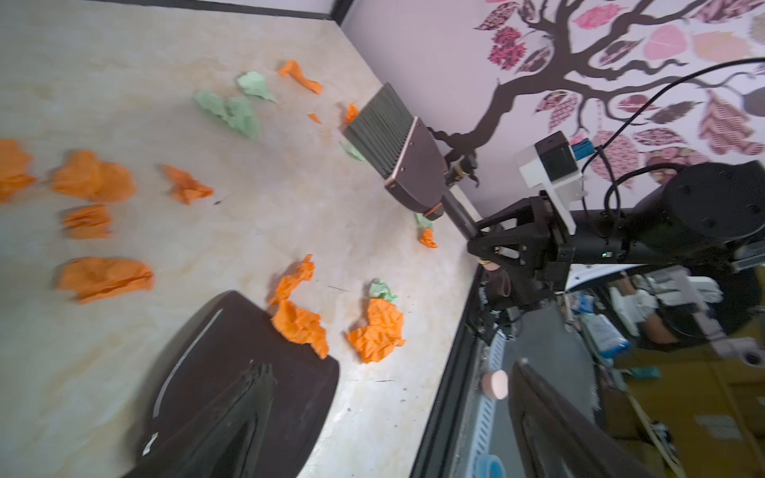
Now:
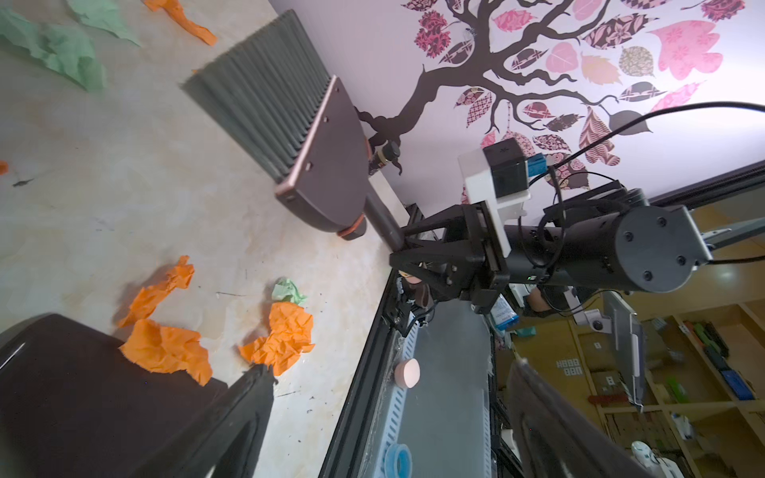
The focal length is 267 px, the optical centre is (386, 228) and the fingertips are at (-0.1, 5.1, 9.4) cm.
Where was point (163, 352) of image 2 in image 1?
[297, 327]
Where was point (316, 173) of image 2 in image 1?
[408, 172]
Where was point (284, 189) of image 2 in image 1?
[389, 181]
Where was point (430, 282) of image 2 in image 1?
[507, 267]
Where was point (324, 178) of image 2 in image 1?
[413, 175]
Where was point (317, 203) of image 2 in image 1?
[410, 190]
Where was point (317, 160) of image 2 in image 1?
[407, 166]
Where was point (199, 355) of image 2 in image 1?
[319, 334]
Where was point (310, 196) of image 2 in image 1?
[405, 185]
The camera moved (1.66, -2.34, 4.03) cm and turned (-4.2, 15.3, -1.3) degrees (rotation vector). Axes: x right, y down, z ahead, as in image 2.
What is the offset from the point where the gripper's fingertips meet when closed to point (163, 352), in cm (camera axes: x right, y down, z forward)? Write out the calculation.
In image 1: (297, 327)
Lens distortion: small
Without the rotation = (297, 327) rotated by (4.2, -15.3, 1.3) degrees = (209, 314)
Shift in x = 209 − 163 = 46 px
Pixels from centre = 209 − 386 = -177 px
Depth = (focal length × move right − pixels from centre × move ahead) ÷ shift = (267 × 1.66 − (-177) × 4.03) ÷ 46 = (443.22 − (-713.31)) ÷ 46 = 1156.53 ÷ 46 = 25.1 cm
Right of the camera ≈ -21.0 cm
Down from the camera ≈ 11.0 cm
From the fingertips = (right, down, depth) − fingertips = (-21.0, 11.0, 25.1) − (-0.1, 5.1, 9.4) = (-20.9, 5.9, 15.7) cm
Is that point where the fingertips would close? no
